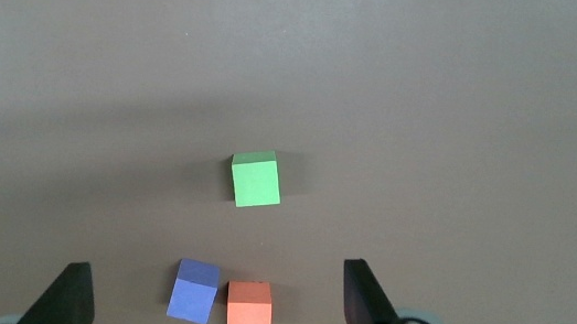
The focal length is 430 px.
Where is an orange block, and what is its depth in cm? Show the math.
Position in the image: (248, 297)
Edges: (227, 311), (270, 311)
Size in the image = 270 − 227 = 43 px
Real size ≈ 6.1 cm
Depth = focal length × real size / size in the image = 430 × 6.1 / 43 = 61.0 cm
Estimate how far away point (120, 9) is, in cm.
59.1
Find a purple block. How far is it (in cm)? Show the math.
Position in the image: (194, 291)
Edges: (175, 286), (214, 297)
Size in the image = √((214 − 175)² + (297 − 286)²) = 41 px
Real size ≈ 5.7 cm
Depth = focal length × real size / size in the image = 430 × 5.7 / 41 = 59.8 cm
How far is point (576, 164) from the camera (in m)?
0.637
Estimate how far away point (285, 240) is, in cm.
64.1
